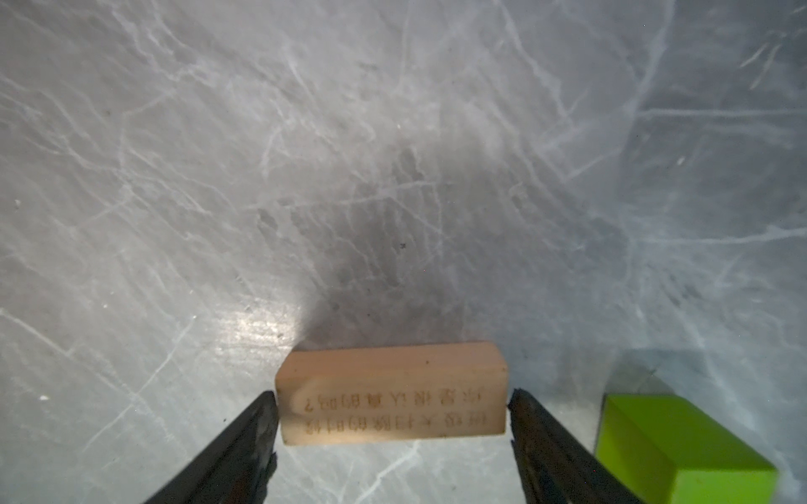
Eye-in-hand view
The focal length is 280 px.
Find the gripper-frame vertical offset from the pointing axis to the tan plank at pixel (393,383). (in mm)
Move 9 mm up.
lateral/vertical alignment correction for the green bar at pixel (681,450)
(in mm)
89 mm right and 4 mm down should do it.
